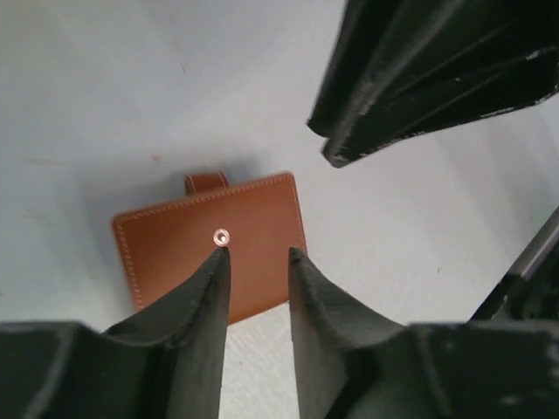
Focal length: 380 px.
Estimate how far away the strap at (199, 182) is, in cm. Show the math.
Physical span ≈ 2.4 cm
Opposite edges: (185, 186), (225, 176)
Apparent span = √((225 - 185)² + (186 - 176)²) = 41 px
Distance from the camera = focal length × physical span / apparent span = 380 × 2.4 / 41 = 22.2 cm
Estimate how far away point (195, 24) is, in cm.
23.0
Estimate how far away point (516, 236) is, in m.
0.347
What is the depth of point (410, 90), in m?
0.129
